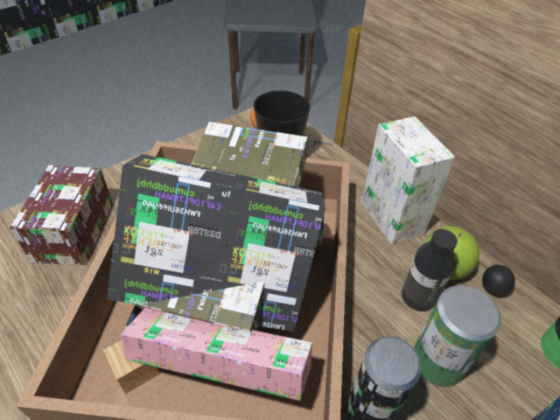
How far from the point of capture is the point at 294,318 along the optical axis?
512mm

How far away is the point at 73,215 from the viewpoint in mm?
599

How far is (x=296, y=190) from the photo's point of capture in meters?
0.514

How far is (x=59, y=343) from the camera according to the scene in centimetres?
47.5

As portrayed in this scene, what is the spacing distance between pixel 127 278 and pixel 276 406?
8.54 inches

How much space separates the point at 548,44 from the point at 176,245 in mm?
664

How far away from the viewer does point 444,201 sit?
103.3cm

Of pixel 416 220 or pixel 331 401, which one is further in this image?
pixel 416 220

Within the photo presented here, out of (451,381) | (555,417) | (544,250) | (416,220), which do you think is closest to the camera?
(555,417)

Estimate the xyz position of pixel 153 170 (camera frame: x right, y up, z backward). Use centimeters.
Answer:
(-12.8, 4.1, -46.7)

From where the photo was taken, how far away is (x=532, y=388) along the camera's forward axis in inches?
20.42

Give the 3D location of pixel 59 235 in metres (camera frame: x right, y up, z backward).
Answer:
(-0.278, -0.033, -0.589)

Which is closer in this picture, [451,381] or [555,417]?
[555,417]

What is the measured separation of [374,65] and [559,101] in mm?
414

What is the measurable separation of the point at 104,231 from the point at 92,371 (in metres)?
0.217

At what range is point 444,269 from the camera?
0.525 m

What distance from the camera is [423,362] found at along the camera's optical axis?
0.509 metres
